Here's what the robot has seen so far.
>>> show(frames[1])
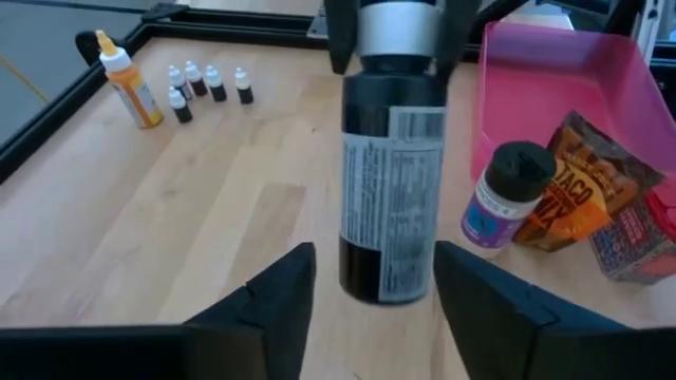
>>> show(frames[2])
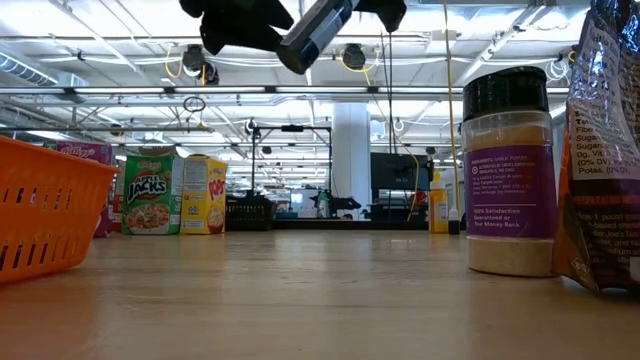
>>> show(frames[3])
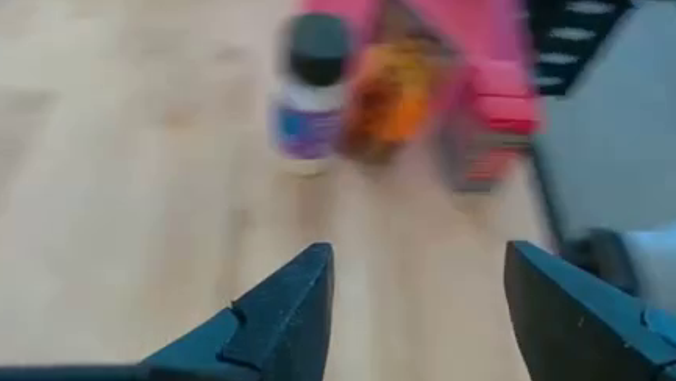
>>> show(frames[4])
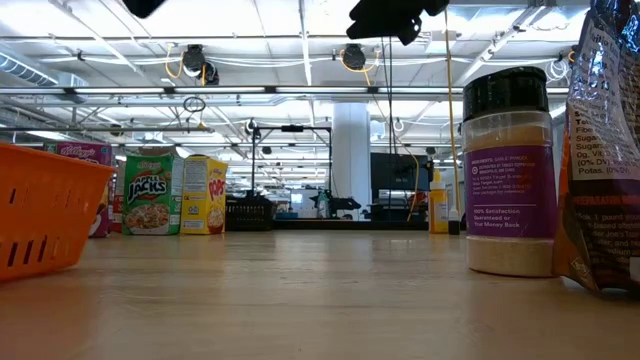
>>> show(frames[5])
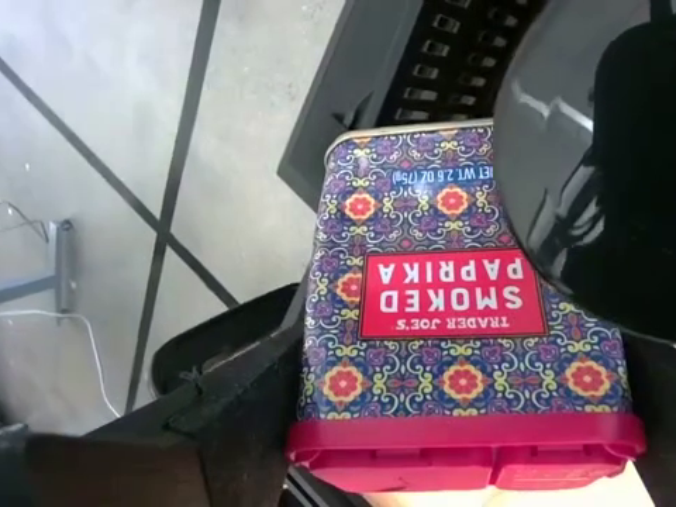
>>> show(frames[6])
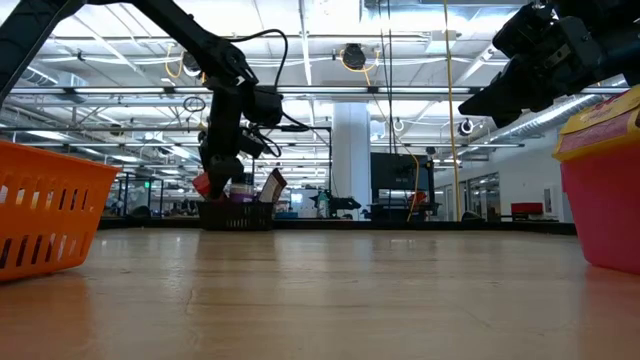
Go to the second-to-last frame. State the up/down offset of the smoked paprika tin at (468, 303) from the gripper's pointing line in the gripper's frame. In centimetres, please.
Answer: 1.6 centimeters up
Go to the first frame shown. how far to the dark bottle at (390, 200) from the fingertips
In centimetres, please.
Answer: 1.9 centimeters
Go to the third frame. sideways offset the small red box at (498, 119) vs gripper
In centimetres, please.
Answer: 7.4 centimeters right
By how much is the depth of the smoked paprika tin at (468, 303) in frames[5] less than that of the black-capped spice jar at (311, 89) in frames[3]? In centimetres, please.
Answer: 21.2 centimeters
